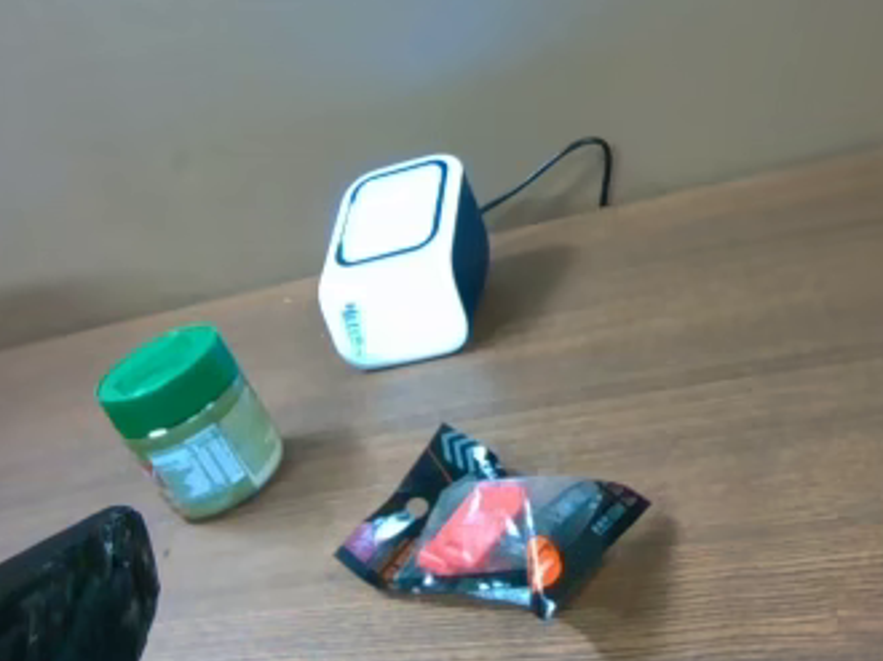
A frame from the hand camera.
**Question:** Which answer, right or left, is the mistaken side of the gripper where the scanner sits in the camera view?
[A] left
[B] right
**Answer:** B

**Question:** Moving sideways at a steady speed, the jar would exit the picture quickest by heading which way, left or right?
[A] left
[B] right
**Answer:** A

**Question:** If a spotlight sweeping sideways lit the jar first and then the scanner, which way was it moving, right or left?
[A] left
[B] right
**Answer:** B

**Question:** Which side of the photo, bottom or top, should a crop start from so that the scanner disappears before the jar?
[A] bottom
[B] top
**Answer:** B

